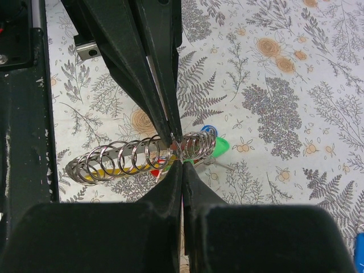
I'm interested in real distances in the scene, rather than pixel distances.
line length pixel [0, 98] to pixel [119, 120] ... 15.0 centimetres
pixel [332, 18] camera depth ... 40.7 centimetres
distance between the green tag @ [222, 146] and pixel [268, 29] ... 24.2 centimetres
